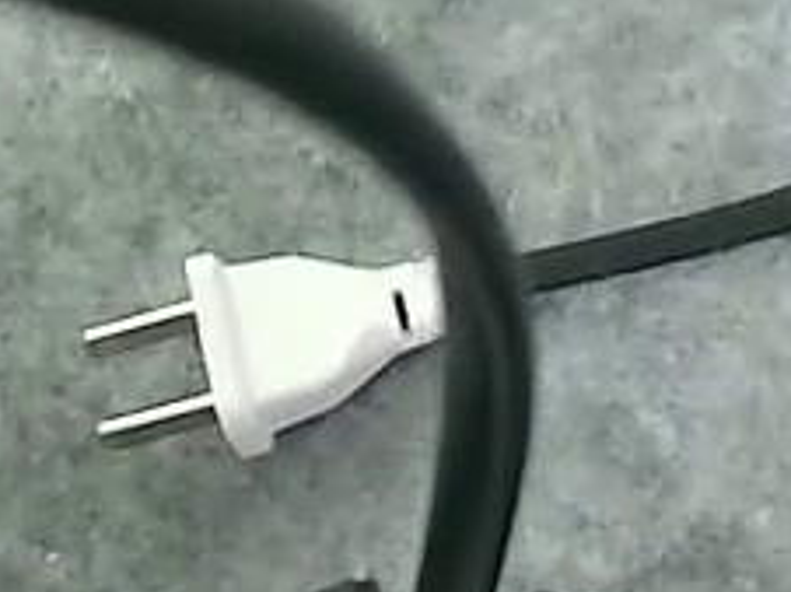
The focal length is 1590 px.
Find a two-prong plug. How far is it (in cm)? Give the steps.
Location: (260, 345)
Edges: (260, 454), (266, 258)
Size in pixels = √((266 - 260)² + (454 - 258)²) = 196 px
True size ≈ 2.6 cm
Distance from the camera = focal length × true size / size in pixels = 1590 × 2.6 / 196 = 21.1 cm
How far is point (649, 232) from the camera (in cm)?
21.9
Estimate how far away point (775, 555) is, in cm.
20.1
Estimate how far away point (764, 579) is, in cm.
20.0
